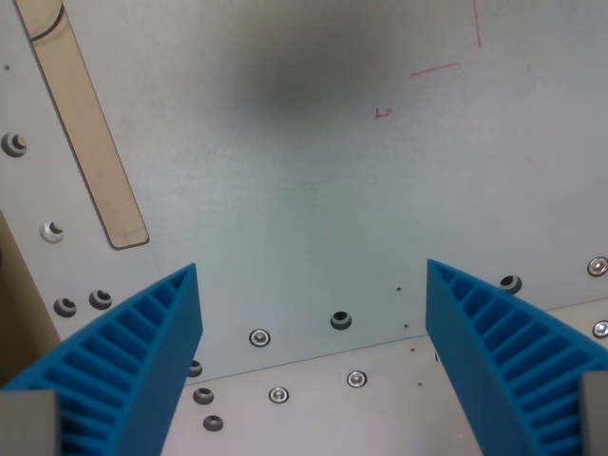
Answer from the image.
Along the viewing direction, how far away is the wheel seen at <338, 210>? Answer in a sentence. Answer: I'd need a view that shows the wheel, and this one doesn't.
Report the point-to-point distance between the tan strip seen at <85, 133> and the spot at <581, 218>. Tell me briefly. Answer: About 0.433 metres apart.
Is there a grey metal table plate in view? Answer: Yes.
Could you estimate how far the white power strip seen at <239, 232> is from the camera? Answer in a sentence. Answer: The camera can't see the white power strip from here.
